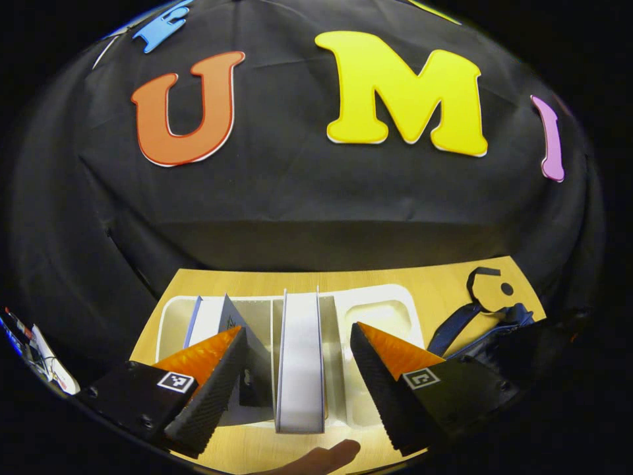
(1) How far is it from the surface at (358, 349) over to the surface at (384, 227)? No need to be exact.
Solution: 35 cm
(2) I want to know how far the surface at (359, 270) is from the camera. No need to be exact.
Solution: 53 cm
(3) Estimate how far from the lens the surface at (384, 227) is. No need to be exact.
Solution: 44 cm
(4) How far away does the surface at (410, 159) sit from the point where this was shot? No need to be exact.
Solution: 36 cm
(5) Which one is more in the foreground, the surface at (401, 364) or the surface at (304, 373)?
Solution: The surface at (401, 364)
